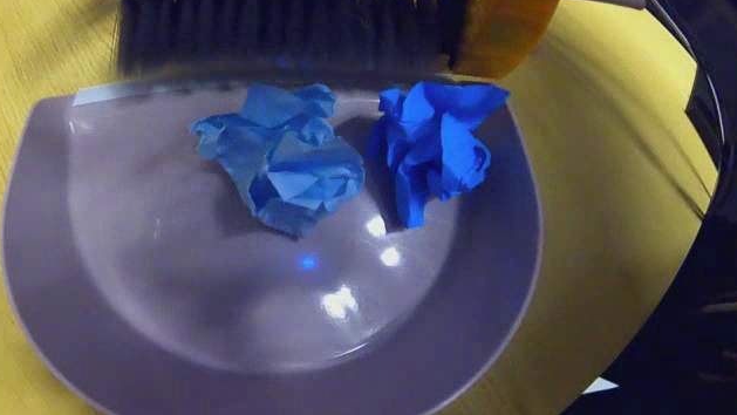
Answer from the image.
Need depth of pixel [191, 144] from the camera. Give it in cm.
Approximately 14.5 cm.
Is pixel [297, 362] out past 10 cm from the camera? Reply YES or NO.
YES
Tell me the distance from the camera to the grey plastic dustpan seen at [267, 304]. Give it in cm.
Somewhere near 14.2 cm.
